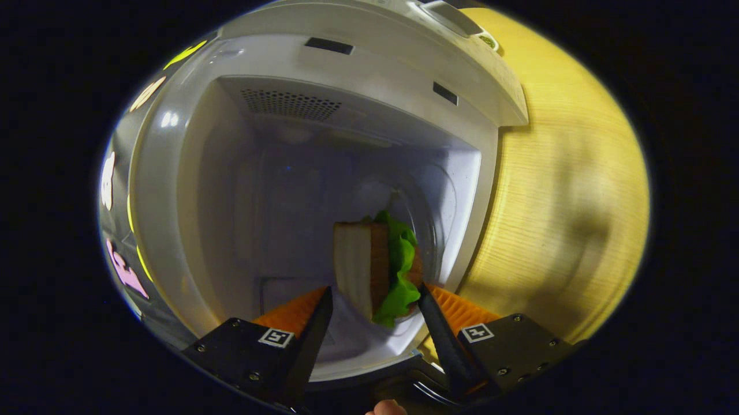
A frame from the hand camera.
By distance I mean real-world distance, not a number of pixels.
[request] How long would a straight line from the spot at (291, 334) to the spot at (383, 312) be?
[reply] ~7.3cm
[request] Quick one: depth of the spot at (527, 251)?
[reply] ~12.8cm
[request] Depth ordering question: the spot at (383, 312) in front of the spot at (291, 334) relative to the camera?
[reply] no
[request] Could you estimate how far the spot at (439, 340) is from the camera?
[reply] ~8.0cm
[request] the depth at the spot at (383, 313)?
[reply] ~11.9cm
